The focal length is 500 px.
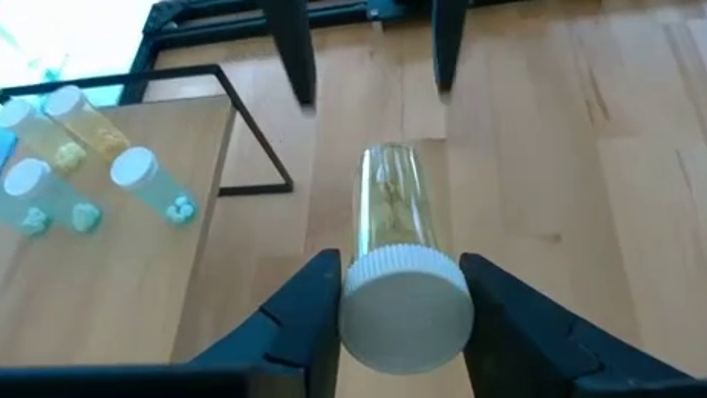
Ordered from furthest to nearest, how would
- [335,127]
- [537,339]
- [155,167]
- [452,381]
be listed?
[335,127] → [452,381] → [155,167] → [537,339]

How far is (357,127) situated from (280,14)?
400 mm

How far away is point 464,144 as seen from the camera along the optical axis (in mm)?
506

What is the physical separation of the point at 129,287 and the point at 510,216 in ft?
1.056

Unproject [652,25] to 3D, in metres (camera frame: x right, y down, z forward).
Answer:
(0.329, -0.191, 0.532)

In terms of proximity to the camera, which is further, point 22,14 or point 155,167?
point 22,14

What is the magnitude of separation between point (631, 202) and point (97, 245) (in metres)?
0.439

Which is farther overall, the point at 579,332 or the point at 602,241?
the point at 602,241

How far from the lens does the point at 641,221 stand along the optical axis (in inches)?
16.76

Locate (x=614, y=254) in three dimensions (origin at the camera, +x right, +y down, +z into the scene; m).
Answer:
(0.222, 0.048, 0.417)

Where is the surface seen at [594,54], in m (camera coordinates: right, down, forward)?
(0.262, -0.157, 0.528)

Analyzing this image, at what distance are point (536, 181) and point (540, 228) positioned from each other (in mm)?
50

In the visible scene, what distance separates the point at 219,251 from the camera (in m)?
0.508

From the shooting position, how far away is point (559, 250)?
0.429 m

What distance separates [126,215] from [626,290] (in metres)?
0.395

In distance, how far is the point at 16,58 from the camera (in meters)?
2.218

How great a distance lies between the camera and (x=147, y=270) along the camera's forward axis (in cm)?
33.5

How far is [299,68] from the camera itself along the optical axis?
5.92 inches

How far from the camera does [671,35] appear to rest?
0.520 metres

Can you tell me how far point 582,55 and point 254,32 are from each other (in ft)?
1.341

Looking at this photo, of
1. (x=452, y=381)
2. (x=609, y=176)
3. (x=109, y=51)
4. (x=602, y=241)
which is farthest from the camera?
(x=109, y=51)

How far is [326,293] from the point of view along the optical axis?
0.082 metres

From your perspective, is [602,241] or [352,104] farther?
[352,104]
